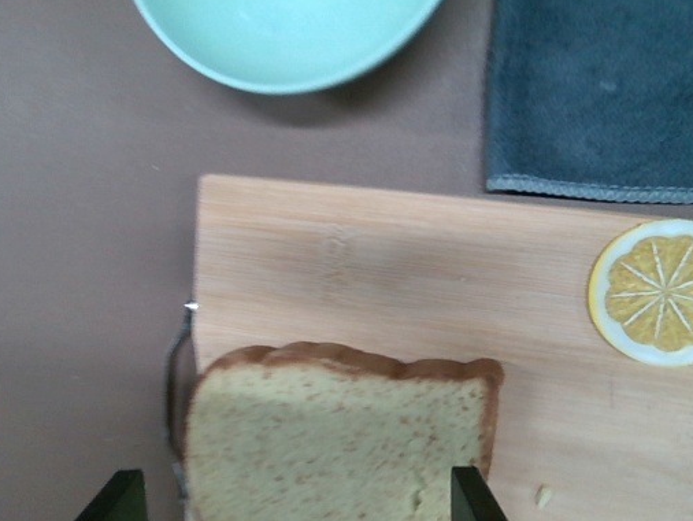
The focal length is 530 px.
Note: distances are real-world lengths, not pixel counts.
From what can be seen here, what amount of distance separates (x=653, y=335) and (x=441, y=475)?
0.342 feet

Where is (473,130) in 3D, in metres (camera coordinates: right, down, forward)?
(0.055, -0.056, 0.232)

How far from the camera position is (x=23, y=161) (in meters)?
0.28

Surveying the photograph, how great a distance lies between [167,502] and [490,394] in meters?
0.20

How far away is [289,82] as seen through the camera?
0.20 metres

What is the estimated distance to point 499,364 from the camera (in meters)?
0.23

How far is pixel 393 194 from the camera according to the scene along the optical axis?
0.23 meters

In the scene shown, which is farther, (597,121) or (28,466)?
(28,466)

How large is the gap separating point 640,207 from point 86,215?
26.6 cm

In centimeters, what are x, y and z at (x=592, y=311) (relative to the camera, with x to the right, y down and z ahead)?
(10.0, 2.1, 21.7)

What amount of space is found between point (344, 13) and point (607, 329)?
16.9cm

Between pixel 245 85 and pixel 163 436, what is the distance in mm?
196

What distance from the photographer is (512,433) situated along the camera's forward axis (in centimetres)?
23.5

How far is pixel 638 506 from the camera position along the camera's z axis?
225 mm

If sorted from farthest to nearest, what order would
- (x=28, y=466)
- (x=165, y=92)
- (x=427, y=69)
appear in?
(x=28, y=466)
(x=165, y=92)
(x=427, y=69)

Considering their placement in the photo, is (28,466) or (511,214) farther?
(28,466)

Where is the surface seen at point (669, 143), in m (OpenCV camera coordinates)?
(0.127, -0.046, 0.213)

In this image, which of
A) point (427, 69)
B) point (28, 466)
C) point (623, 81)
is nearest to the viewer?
point (623, 81)

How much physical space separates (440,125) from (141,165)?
0.490 ft

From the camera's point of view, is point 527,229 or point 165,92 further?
point 165,92

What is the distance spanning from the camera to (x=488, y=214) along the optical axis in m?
0.22

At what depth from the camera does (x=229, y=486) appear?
250 millimetres

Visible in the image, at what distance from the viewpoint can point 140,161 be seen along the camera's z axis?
0.881ft
